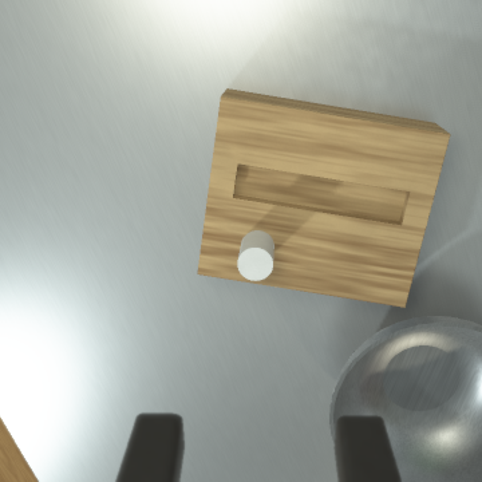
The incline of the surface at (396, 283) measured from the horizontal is 0 deg.
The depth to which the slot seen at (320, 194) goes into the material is 9 mm.
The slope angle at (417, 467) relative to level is 60 deg.
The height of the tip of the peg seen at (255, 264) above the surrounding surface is 34 mm.
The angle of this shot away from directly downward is 20 deg.
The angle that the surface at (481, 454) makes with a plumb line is 27 deg.
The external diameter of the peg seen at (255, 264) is 23 mm.
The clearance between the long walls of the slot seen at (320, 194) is 24 mm.
